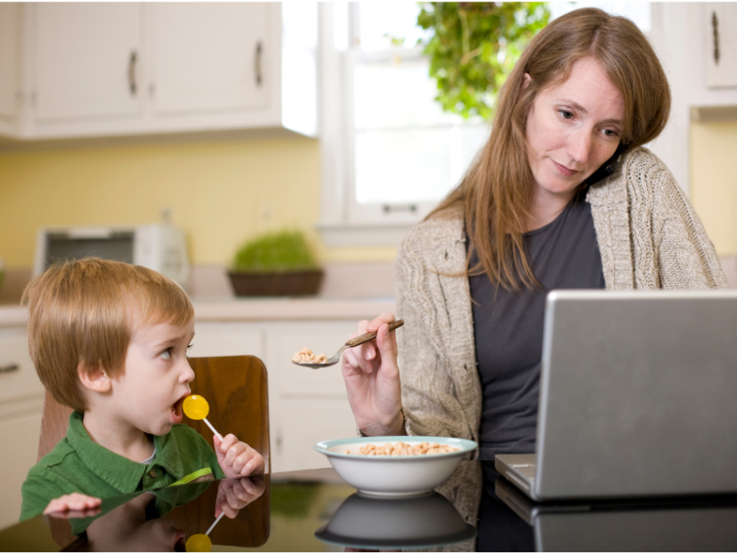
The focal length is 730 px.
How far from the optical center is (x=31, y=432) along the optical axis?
2316mm

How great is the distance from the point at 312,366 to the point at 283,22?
192cm

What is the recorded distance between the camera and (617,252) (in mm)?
1267

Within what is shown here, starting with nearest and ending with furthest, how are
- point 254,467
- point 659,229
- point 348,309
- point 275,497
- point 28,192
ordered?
point 275,497, point 254,467, point 659,229, point 348,309, point 28,192

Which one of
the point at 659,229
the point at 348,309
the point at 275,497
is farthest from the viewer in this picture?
the point at 348,309

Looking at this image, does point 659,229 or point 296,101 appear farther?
point 296,101

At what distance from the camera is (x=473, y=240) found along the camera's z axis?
1.36 metres

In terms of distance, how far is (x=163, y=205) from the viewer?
9.95 ft

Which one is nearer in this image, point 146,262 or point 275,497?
point 275,497

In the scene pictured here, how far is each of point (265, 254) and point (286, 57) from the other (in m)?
0.71

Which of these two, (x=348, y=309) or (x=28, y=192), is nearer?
(x=348, y=309)

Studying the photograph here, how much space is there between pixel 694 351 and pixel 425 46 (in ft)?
6.40

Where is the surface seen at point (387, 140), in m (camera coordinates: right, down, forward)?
(0.07, -0.54, 2.87)

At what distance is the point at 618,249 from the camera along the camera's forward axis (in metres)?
1.27

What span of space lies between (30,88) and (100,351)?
2.22 metres

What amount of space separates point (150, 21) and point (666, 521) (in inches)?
103

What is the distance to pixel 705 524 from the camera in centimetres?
63

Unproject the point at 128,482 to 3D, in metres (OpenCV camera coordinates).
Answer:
(-0.33, 0.29, 1.01)

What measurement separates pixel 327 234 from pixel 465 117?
30.1 inches

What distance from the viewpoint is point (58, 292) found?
1030 mm

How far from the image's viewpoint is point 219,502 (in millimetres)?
764

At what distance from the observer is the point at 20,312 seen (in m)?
2.28

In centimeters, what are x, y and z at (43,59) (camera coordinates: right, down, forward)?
(-127, -85, 283)
